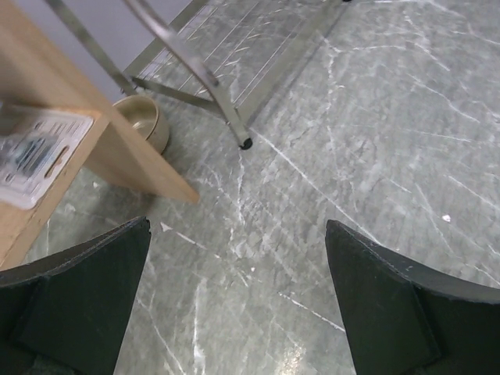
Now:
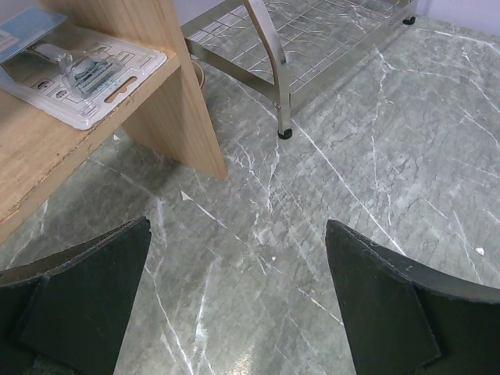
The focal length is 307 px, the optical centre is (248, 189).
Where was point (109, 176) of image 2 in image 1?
[96, 223]
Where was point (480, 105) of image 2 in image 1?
[429, 67]
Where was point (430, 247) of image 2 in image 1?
[398, 225]
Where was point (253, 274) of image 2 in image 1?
[236, 288]
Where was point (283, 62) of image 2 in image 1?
[217, 82]
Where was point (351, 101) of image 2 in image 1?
[304, 95]
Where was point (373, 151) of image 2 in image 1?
[331, 141]
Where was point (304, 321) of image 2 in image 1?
[289, 324]
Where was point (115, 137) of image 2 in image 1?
[94, 185]
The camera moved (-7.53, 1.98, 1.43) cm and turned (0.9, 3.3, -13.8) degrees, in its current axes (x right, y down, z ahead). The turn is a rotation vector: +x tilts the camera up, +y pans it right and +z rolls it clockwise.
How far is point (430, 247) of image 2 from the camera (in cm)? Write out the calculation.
Match in image 1: (398, 225)
Lens distortion: small
Without the rotation = (398, 225) rotated by (-0.9, -3.3, 13.8) degrees = (364, 261)
Disparity in x = 364 - 430 = -66 px
Pixels from centre = 364 - 248 = 116 px
Depth = (focal length * move right - pixels from centre * move ahead) / disparity = (307 * (-7.53) - 116 * 1.43) / (-66) = (-2311.71 - 165.88) / (-66) = -2477.59 / (-66) = 37.5 cm
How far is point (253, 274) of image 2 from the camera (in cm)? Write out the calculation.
Match in image 1: (236, 288)
Lens distortion: small
Without the rotation = (236, 288) rotated by (-0.9, -3.3, 13.8) degrees = (194, 286)
Disparity in x = 194 - 253 = -59 px
Pixels from centre = 194 - 248 = -54 px
Depth = (focal length * move right - pixels from centre * move ahead) / disparity = (307 * (-7.53) - (-54) * 1.43) / (-59) = (-2311.71 - (-77.22)) / (-59) = -2234.49 / (-59) = 37.9 cm
